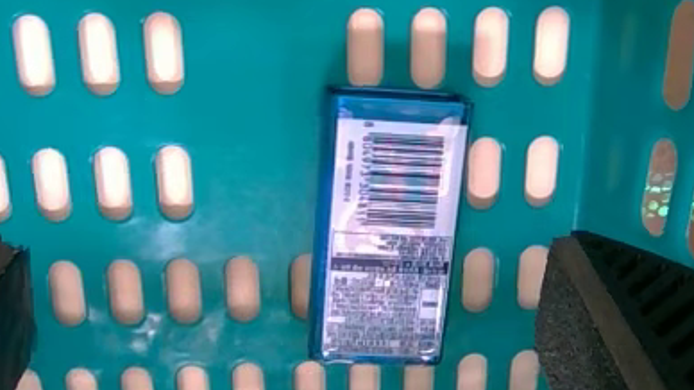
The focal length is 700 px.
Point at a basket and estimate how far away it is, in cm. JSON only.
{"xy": [70, 0], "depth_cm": 18.6}
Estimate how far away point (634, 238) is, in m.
0.192
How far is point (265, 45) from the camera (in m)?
0.193
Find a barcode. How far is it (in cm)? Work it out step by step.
Pixel: (399, 161)
Opposite edges: (398, 225), (404, 134)
Apparent span = √((404 - 398)² + (225 - 134)²) = 91 px
Real span ≈ 2.6 cm
Depth = focal length · real span / apparent span = 700 · 2.6 / 91 = 20.0 cm
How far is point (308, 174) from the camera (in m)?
0.207
